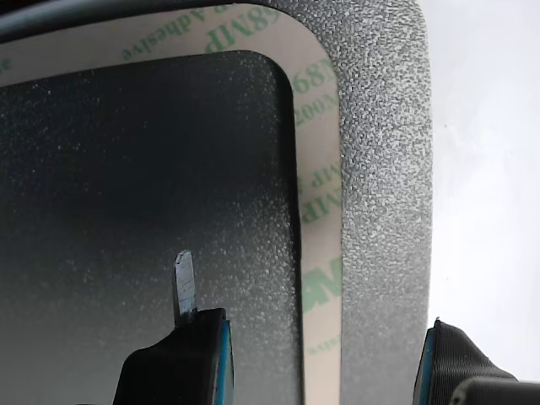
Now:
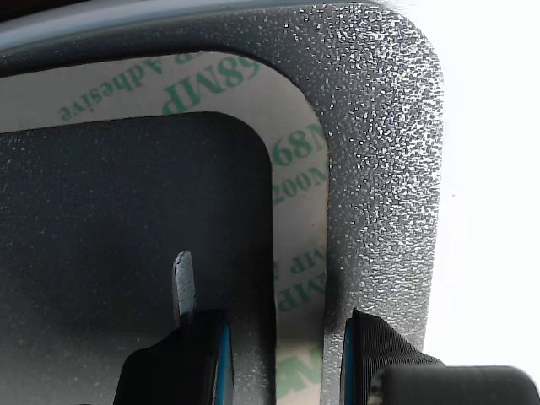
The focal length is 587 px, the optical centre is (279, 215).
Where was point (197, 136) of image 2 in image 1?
[232, 71]
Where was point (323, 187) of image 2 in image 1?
[335, 111]
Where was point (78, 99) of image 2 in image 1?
[138, 42]
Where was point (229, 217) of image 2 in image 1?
[260, 139]
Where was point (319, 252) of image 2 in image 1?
[334, 168]
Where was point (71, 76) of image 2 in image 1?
[132, 24]
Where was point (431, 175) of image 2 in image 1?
[423, 104]
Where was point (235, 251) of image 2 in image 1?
[265, 169]
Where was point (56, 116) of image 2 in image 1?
[119, 56]
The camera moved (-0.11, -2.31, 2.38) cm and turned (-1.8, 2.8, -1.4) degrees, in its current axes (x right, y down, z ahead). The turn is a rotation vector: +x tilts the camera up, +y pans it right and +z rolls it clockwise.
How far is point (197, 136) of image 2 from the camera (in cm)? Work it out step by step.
Match in image 1: (232, 71)
Lens distortion: small
Without the rotation = (232, 71) rotated by (1.8, -2.8, 1.4) degrees = (206, 49)
Shift in y = 49 - 136 = -87 px
Pixels from centre = 49 - 215 = -166 px
Depth = (focal length * move down - pixels from centre * move ahead) / shift = (587 * (-2.31) - (-166) * 2.38) / (-87) = (-1355.97 - (-395.08)) / (-87) = -960.89 / (-87) = 11.0 cm
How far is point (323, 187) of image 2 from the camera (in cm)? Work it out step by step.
Match in image 1: (335, 111)
Lens distortion: small
Without the rotation = (335, 111) rotated by (1.8, -2.8, 1.4) degrees = (309, 93)
Shift in y = 93 - 187 = -94 px
Pixels from centre = 93 - 215 = -122 px
Depth = (focal length * move down - pixels from centre * move ahead) / shift = (587 * (-2.31) - (-122) * 2.38) / (-94) = (-1355.97 - (-290.36)) / (-94) = -1065.61 / (-94) = 11.3 cm
